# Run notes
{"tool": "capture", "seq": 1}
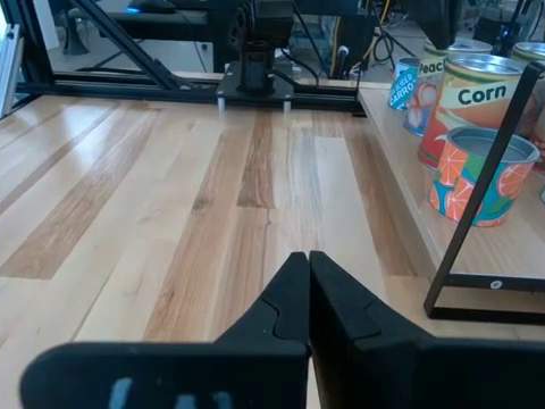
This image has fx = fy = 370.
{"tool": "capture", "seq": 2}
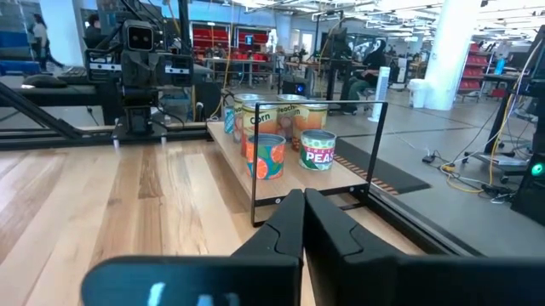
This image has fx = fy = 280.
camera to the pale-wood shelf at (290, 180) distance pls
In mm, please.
467 millimetres
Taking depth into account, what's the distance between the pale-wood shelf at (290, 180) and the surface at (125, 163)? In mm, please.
371 millimetres
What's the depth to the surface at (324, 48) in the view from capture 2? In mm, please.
4671 millimetres
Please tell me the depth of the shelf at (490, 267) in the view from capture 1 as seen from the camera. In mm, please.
265 millimetres
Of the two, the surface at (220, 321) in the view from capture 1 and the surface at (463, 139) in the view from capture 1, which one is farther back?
The surface at (463, 139) in the view from capture 1
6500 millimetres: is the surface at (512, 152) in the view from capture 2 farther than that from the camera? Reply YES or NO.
NO
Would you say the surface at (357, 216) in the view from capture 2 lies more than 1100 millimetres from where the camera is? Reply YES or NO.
NO
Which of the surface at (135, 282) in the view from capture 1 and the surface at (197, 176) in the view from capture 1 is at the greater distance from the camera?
The surface at (197, 176) in the view from capture 1
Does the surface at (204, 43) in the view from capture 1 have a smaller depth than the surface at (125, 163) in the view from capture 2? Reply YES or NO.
NO
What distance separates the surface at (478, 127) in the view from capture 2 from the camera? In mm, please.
4415 millimetres
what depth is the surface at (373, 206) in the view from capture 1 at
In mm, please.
401 millimetres
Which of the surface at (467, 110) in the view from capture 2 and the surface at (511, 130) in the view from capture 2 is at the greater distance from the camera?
The surface at (467, 110) in the view from capture 2
